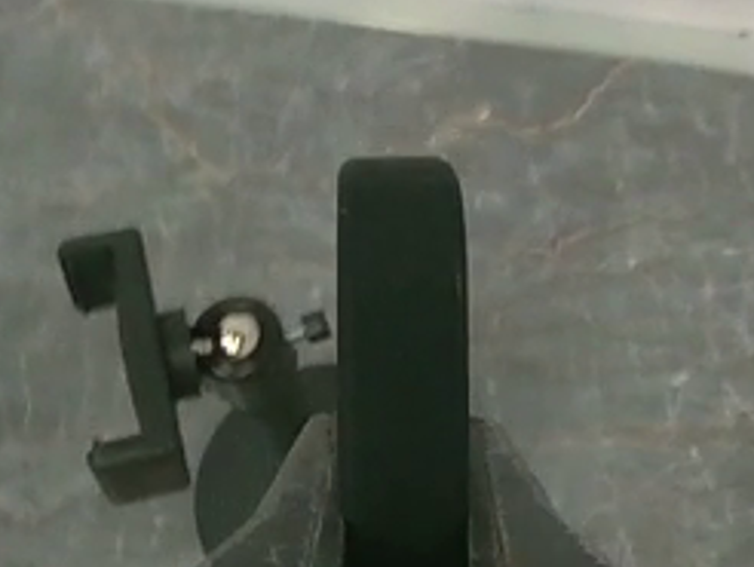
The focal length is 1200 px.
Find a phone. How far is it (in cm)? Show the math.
Location: (406, 522)
Opposite edges: (345, 535), (467, 534)
Span in pixels = sqrt((467 - 345)^2 + (535 - 534)^2) = 122 px
Actual span: about 1.1 cm
Distance from the camera = focal length * actual span / span in pixels = 1200 * 1.1 / 122 = 10.8 cm
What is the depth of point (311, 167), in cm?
57.8
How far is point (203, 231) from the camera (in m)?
0.57
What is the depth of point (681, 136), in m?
0.56
